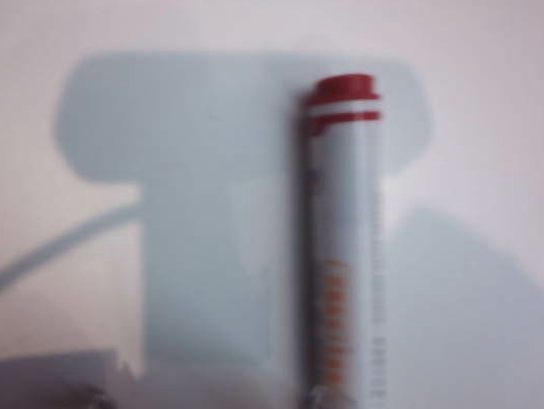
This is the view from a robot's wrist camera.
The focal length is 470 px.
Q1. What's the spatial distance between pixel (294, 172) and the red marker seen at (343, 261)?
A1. It comes to 2.6cm.

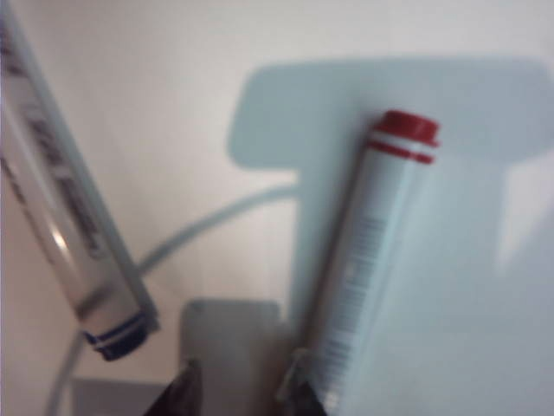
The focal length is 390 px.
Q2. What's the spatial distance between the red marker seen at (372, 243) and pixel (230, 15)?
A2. It comes to 6.9cm.

